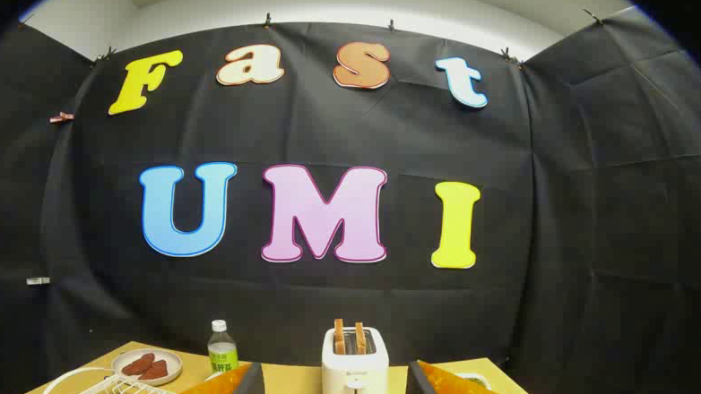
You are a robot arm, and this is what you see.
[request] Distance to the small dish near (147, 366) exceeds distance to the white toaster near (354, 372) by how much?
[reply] ~2.5 inches
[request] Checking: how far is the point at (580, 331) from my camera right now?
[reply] ~25.9 inches
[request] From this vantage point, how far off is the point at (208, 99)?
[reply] ~32.9 inches
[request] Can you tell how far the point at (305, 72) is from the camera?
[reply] ~35.1 inches
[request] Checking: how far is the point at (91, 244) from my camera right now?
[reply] ~27.1 inches
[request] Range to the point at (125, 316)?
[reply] ~26.1 inches
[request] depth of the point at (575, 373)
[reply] ~23.5 inches
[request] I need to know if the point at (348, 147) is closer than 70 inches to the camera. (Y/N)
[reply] Y
